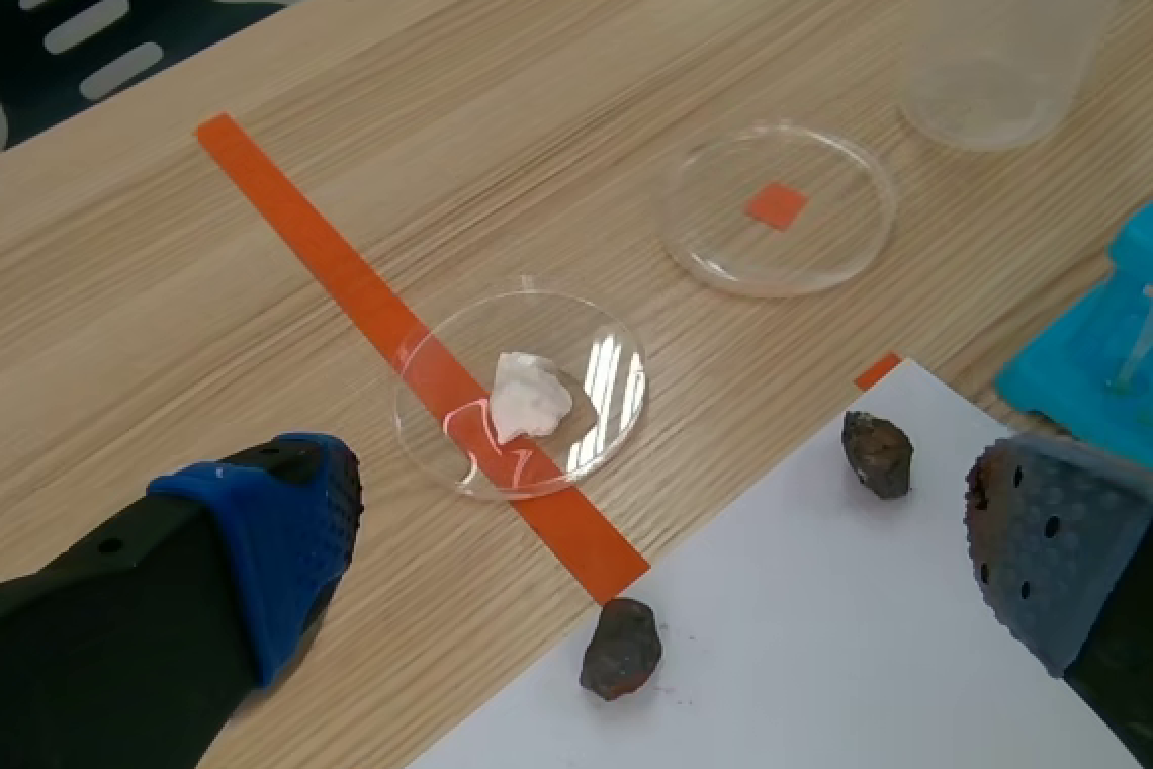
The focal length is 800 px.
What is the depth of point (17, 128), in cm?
88.7
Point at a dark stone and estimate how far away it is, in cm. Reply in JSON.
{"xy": [624, 648], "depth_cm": 21.1}
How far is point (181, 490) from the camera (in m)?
0.086
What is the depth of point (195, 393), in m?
0.298
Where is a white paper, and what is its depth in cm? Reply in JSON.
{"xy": [844, 759], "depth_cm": 21.0}
